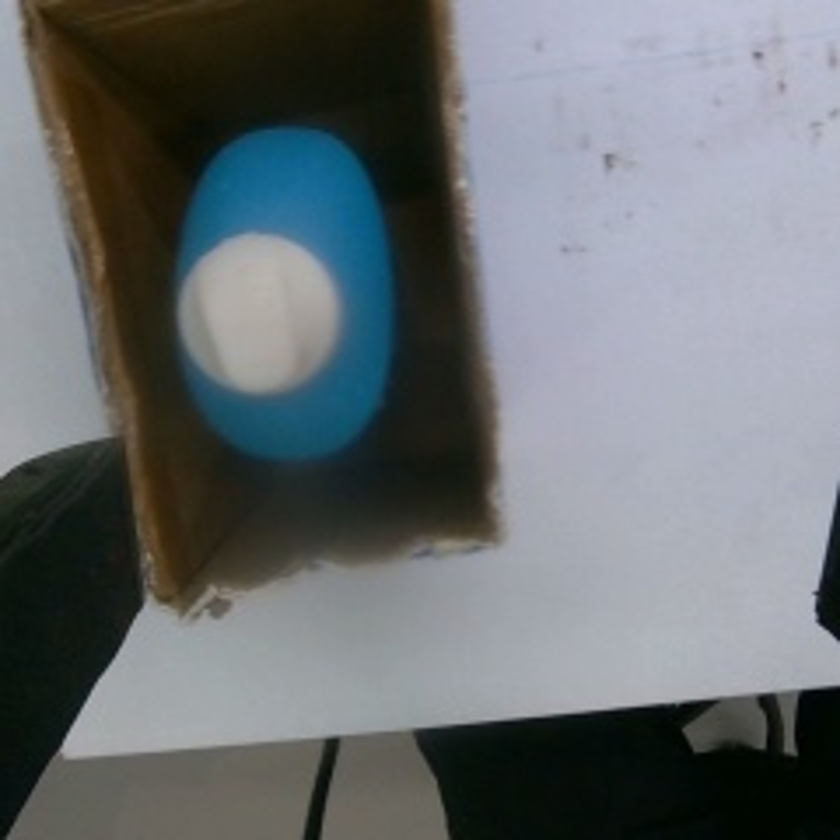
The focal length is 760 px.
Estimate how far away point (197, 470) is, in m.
0.24
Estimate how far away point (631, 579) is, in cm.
36.2
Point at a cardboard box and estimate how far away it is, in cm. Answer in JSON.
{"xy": [166, 75], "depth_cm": 24.0}
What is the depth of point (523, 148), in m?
0.34
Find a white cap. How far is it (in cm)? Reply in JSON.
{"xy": [257, 302], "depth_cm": 14.8}
